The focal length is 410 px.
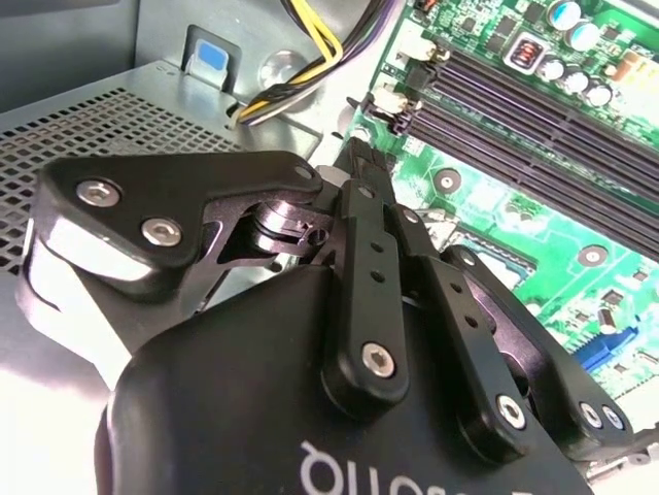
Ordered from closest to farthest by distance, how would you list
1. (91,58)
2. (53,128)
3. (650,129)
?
(53,128), (650,129), (91,58)

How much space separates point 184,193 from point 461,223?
141 millimetres

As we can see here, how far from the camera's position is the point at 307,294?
0.277 feet

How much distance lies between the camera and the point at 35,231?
71 millimetres

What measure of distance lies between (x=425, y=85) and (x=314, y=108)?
60mm

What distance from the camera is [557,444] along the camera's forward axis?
9.0 cm

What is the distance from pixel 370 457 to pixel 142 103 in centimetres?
15.3

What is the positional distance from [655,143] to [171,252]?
0.581 feet

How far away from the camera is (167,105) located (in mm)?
166

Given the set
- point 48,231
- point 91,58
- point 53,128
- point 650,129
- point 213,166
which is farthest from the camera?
point 91,58

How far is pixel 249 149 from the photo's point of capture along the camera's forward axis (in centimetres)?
16.6

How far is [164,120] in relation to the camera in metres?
0.158

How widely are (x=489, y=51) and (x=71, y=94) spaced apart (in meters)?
0.153

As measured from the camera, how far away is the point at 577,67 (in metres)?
0.140

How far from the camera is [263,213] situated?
11.6cm

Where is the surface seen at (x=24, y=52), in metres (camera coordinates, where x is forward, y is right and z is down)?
(0.144, -0.108, -0.069)

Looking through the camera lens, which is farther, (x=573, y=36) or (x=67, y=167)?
(x=573, y=36)

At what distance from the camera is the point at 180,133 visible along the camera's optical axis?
0.508ft

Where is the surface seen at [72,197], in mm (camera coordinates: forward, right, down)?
(69, -43, -8)

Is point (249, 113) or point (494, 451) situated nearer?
point (494, 451)

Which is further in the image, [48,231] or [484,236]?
[484,236]

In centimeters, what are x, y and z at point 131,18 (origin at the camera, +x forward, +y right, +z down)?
(18.2, -8.8, -10.3)
